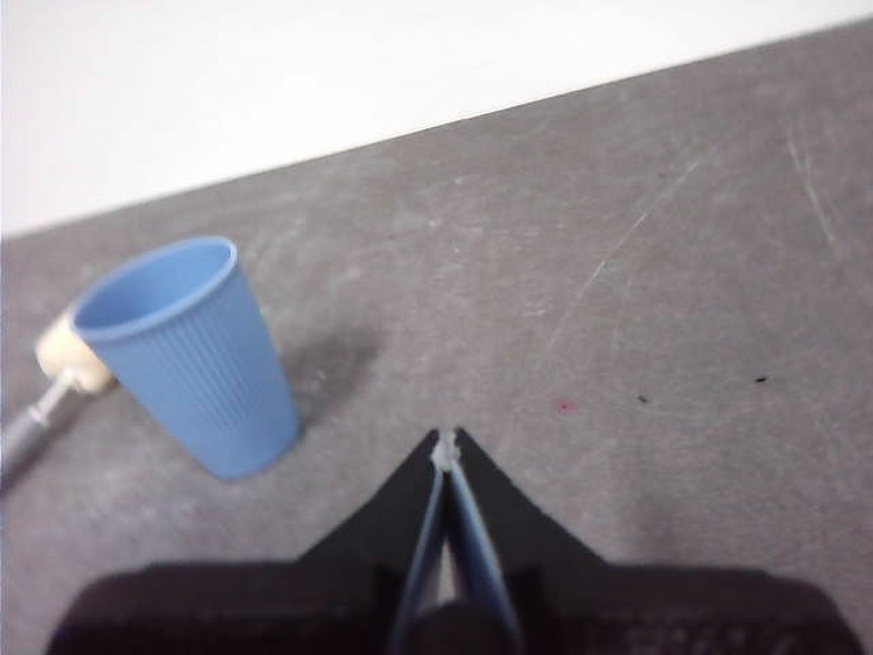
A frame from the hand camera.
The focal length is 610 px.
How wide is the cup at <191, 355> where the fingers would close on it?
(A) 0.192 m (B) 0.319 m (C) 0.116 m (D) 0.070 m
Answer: (D) 0.070 m
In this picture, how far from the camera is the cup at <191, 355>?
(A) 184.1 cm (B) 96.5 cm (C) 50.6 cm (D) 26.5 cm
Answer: (D) 26.5 cm
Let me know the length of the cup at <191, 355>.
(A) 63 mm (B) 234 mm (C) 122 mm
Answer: (C) 122 mm
